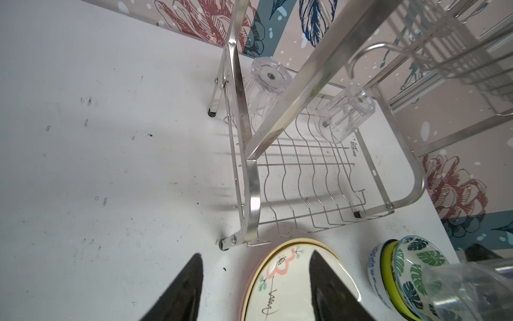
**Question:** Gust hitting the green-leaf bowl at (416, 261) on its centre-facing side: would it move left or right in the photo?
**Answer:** right

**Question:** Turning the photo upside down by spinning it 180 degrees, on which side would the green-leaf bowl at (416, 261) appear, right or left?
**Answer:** left

